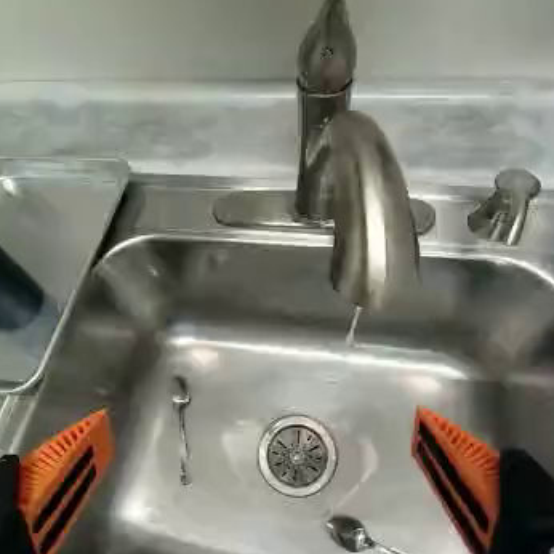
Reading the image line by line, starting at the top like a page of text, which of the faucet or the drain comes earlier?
The faucet
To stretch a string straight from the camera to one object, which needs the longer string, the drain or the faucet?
The drain
